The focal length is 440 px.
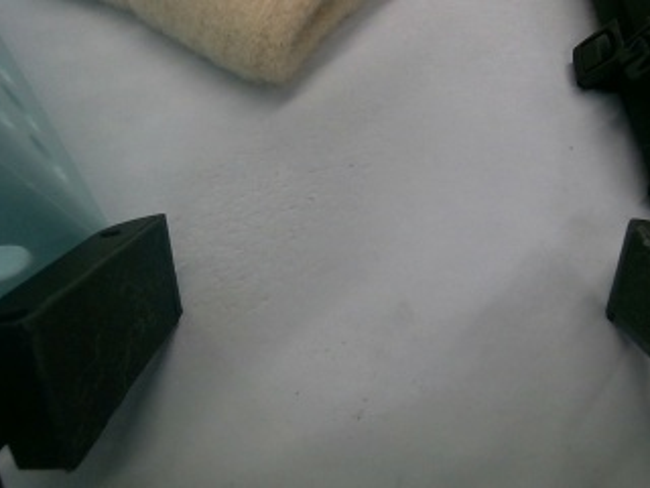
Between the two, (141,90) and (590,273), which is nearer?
(590,273)

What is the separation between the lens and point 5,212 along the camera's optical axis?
7.3 cm

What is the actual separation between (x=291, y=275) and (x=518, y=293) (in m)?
0.051

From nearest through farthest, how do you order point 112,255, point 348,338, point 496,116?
1. point 112,255
2. point 348,338
3. point 496,116

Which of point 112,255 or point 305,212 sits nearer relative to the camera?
point 112,255

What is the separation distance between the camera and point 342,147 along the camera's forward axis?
11.4cm

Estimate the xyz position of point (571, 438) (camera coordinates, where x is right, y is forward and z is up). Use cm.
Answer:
(4.9, 8.3, -3.9)

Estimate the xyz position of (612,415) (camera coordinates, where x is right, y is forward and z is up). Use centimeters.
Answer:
(5.9, 8.4, -3.5)

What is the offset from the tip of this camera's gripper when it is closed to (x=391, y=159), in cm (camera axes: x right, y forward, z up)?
(-0.3, 0.1, 2.4)

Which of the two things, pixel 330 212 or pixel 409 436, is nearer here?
pixel 409 436

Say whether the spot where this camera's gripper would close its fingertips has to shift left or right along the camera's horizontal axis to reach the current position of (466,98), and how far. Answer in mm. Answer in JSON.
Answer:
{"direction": "right", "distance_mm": 19}

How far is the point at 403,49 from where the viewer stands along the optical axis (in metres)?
0.127

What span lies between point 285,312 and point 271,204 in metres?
0.027

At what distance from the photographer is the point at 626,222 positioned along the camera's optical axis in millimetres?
101

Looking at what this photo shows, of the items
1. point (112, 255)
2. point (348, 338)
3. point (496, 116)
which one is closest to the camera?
point (112, 255)

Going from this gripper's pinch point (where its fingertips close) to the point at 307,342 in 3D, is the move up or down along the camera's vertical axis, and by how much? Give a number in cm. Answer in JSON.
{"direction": "down", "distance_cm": 1.9}

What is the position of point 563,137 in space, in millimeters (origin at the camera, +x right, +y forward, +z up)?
(64, 112, 28)

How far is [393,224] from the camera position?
104 millimetres

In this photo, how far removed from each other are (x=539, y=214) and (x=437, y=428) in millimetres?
56

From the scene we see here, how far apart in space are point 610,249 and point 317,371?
7.4 cm

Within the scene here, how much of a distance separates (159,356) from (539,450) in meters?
0.079

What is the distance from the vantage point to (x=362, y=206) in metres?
0.107

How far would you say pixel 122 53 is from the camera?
0.429 feet

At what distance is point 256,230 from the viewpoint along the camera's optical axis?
10.6 centimetres

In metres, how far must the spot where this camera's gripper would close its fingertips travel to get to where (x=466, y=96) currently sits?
0.047

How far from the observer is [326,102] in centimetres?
12.0

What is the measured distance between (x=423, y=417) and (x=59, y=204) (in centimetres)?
7.9
